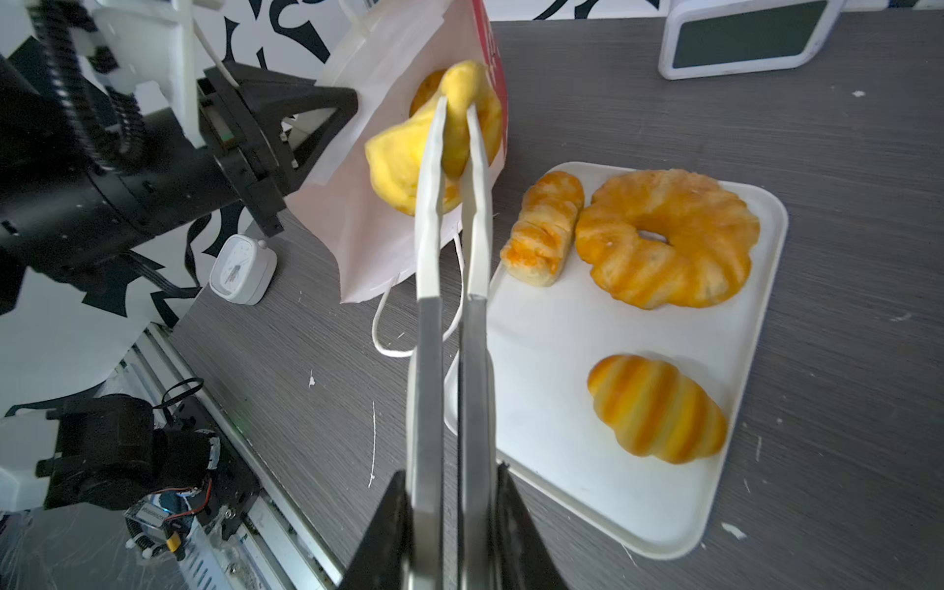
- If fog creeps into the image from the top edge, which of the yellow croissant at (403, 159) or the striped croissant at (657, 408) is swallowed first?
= the yellow croissant
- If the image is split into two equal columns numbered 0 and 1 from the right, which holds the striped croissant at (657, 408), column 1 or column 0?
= column 0
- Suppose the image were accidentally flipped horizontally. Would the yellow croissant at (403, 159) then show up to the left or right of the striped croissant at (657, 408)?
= right
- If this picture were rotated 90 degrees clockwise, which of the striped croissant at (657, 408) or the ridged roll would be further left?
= the striped croissant
